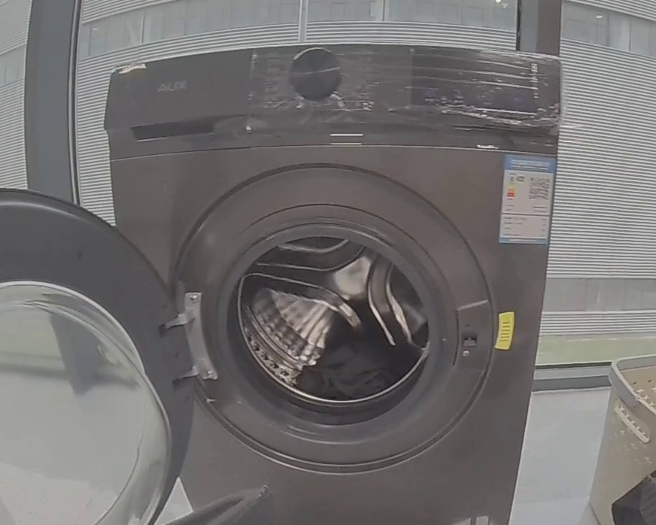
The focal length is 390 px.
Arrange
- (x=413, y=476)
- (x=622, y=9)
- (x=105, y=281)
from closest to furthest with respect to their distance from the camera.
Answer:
1. (x=105, y=281)
2. (x=413, y=476)
3. (x=622, y=9)

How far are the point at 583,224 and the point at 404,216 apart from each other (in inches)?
32.54

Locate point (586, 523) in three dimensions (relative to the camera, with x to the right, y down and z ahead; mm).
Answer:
(502, 551, 579)

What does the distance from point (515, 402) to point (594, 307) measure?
796 millimetres

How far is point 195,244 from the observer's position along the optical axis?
538 mm

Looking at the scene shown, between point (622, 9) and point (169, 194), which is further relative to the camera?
point (622, 9)

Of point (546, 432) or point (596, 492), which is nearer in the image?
point (596, 492)

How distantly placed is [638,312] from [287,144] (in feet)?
4.076

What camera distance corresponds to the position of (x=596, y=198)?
3.150 feet

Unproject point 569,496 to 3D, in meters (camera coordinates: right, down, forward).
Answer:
(0.511, 0.532, 0.662)

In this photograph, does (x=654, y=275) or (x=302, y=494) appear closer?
(x=302, y=494)

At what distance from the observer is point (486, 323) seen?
0.486 metres

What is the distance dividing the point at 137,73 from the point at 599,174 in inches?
44.28

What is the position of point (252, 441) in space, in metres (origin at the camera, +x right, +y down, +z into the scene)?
(-0.130, 0.277, 0.596)

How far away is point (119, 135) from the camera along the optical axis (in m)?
0.514

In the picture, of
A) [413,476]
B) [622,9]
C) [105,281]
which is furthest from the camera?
[622,9]

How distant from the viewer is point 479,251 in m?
0.462

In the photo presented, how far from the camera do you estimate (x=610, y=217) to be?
965 millimetres

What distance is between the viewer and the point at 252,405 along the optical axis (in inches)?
22.90

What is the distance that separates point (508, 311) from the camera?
473 millimetres

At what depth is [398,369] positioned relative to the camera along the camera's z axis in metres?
0.688

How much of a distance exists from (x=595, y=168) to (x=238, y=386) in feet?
3.515

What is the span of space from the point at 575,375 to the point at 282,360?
96.9 cm
